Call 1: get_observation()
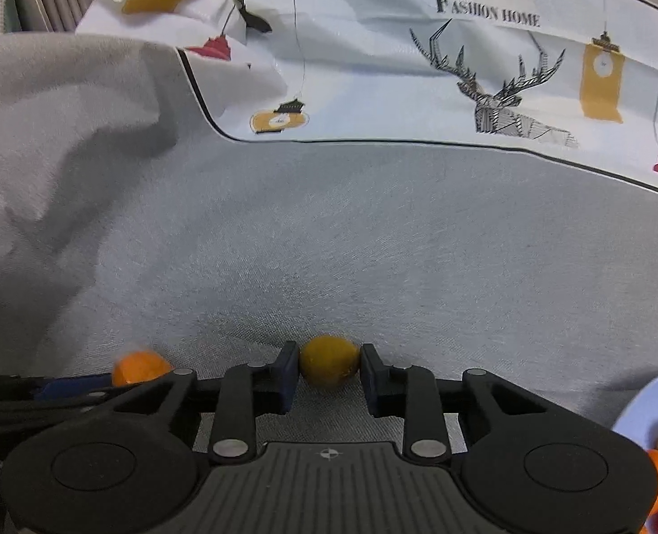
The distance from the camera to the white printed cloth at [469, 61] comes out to 31.3 cm.
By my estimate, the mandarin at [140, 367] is 15.2 cm from the camera.
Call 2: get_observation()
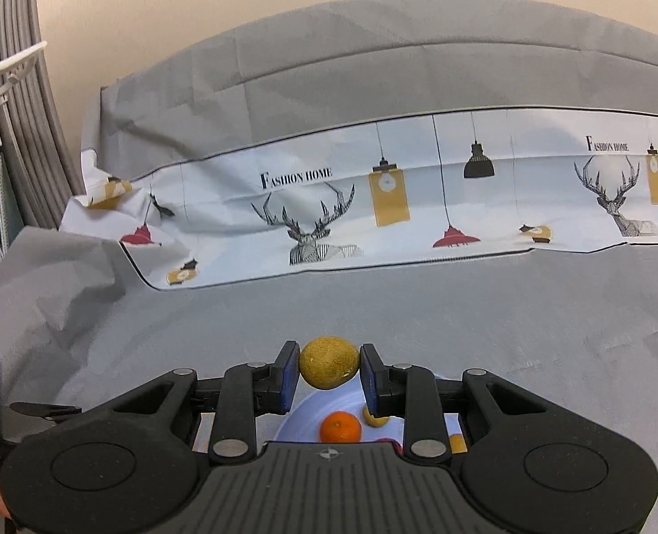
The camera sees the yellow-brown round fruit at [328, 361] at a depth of 13.0 cm.
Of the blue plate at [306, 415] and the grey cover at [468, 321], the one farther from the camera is the grey cover.
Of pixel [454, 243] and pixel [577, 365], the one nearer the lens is pixel [577, 365].
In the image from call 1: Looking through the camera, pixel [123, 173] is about 23.6 cm away.
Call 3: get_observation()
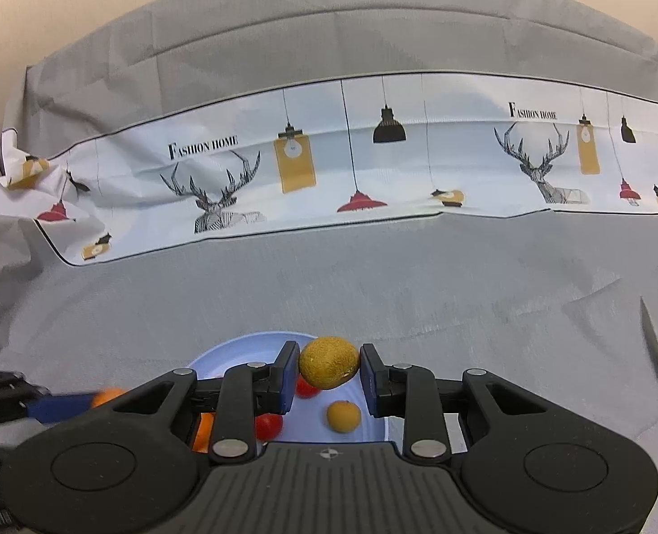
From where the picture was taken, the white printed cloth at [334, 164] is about 57.4 cm away.
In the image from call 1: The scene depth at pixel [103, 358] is 18.6 cm.
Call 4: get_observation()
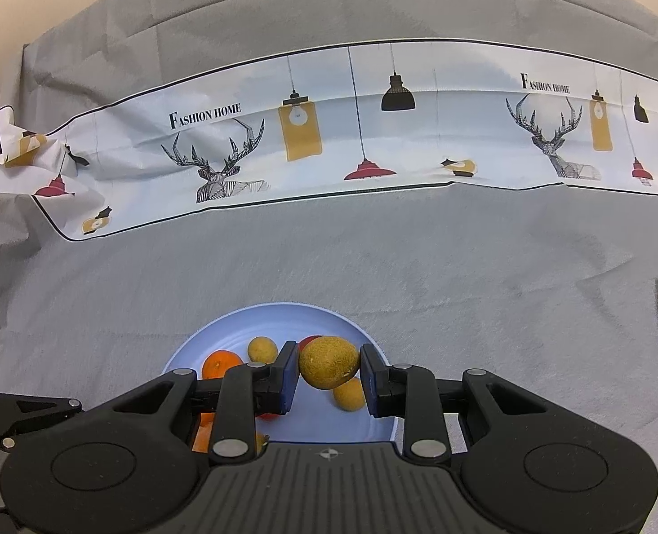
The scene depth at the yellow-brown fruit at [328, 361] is 13.0 cm.
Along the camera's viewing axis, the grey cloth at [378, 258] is 37.2 cm out.
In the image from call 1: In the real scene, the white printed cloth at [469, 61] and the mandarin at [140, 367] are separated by 42.4 cm, point to point.
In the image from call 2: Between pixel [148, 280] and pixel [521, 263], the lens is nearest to pixel [521, 263].
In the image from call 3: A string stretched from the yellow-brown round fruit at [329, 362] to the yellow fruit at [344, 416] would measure 14.2 cm.
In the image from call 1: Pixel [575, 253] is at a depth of 19.8 cm.
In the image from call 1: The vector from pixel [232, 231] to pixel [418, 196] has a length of 14.5 cm.
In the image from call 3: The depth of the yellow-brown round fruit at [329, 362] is 13.0 cm.
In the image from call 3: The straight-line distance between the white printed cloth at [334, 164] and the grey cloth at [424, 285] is 29.5 cm.
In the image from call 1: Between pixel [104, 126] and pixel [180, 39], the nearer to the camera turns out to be pixel [104, 126].
